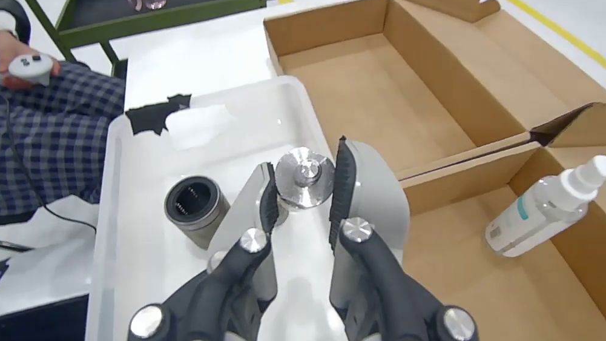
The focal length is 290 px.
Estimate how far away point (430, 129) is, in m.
0.380
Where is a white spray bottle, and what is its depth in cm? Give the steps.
Pixel: (556, 201)
Edge pixels: (538, 180), (565, 228)
Apparent size = √((565 - 538)² + (228 - 180)²) = 55 px
Physical size ≈ 4.1 cm
Depth = focal length × physical size / apparent size = 290 × 4.1 / 55 = 21.6 cm
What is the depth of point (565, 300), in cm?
25.6
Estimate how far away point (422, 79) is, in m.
0.432
